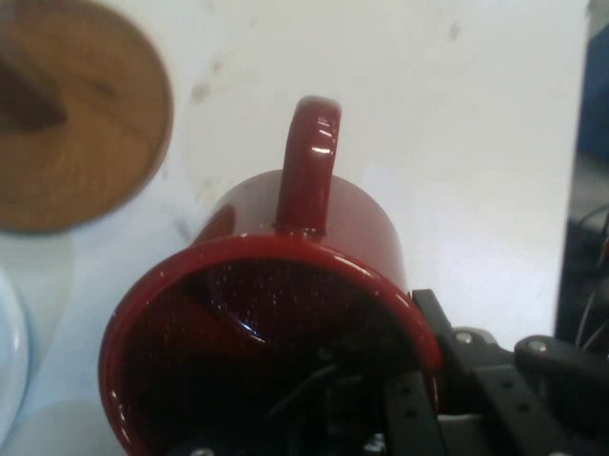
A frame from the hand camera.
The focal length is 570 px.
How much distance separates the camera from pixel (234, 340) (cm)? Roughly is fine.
The camera is 20 cm from pixel (234, 340).
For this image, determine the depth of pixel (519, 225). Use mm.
I'd estimate 350 mm.
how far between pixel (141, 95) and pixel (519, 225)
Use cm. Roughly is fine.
24 cm or so.
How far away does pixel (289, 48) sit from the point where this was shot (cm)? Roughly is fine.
It's 36 cm away.
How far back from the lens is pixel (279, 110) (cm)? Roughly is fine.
Maybe 35 cm.
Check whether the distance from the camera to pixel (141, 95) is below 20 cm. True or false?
False
